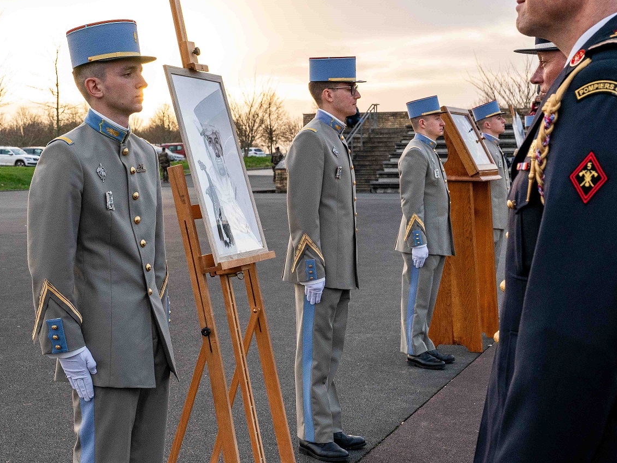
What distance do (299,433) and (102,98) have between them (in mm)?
2527

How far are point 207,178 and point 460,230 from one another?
4438mm

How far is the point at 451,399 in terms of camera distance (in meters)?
6.09

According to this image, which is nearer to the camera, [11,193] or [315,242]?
[315,242]

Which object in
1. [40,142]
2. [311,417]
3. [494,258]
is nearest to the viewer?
[311,417]

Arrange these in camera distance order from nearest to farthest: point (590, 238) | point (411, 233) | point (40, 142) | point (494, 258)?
point (590, 238), point (411, 233), point (494, 258), point (40, 142)

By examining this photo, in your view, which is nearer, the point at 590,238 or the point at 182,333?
the point at 590,238

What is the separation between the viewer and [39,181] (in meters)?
3.11

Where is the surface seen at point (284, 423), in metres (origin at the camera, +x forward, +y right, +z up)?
(4.28, -0.12, -0.96)

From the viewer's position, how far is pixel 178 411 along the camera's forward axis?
563 cm

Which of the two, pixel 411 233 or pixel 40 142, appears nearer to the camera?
pixel 411 233

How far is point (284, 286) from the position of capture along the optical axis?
10.6 metres

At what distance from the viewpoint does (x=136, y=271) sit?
324 centimetres

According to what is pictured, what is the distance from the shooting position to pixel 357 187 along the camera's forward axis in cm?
3291

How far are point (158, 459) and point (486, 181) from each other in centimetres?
537

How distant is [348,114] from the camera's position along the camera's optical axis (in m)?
5.43

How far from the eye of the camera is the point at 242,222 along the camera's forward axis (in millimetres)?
4173

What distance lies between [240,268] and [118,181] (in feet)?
3.07

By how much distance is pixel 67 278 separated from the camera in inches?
119

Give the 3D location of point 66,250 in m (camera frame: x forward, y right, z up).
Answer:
(3.03, -0.88, -0.07)

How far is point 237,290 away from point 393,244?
5.14 meters

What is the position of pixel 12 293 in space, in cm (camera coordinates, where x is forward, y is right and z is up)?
(974, -349, -74)

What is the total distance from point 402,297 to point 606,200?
18.5ft
